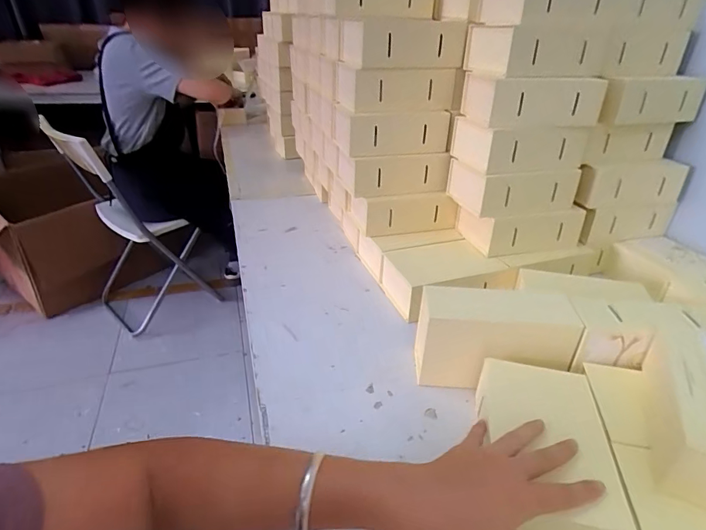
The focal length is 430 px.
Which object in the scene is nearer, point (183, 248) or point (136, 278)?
point (183, 248)

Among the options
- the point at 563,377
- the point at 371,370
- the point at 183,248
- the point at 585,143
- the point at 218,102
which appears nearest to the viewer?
the point at 563,377

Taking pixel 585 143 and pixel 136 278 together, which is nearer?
pixel 585 143

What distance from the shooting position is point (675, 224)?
2.390ft

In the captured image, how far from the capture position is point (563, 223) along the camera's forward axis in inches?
25.62

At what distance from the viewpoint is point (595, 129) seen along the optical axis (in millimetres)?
613

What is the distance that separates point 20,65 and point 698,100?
2.597 m

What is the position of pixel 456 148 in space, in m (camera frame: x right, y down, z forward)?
(0.160, -0.182, 0.665)

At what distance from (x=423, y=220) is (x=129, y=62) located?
3.547ft

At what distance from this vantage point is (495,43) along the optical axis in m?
0.575

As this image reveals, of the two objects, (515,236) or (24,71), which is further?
(24,71)

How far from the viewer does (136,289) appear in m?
1.891

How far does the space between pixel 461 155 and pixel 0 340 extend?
5.721ft

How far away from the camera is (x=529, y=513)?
308 mm

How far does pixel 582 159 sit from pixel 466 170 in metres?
0.174

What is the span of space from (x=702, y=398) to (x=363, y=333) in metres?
0.360

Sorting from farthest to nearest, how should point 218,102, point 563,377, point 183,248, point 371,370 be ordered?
point 183,248 → point 218,102 → point 371,370 → point 563,377

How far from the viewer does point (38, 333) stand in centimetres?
157.2

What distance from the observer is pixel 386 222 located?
0.684 meters

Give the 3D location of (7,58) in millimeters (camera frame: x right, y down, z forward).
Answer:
(-1637, -977, 2027)

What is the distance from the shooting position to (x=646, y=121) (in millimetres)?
628

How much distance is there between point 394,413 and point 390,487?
16.6cm

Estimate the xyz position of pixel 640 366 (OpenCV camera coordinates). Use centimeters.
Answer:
(30.2, 10.6, 44.8)
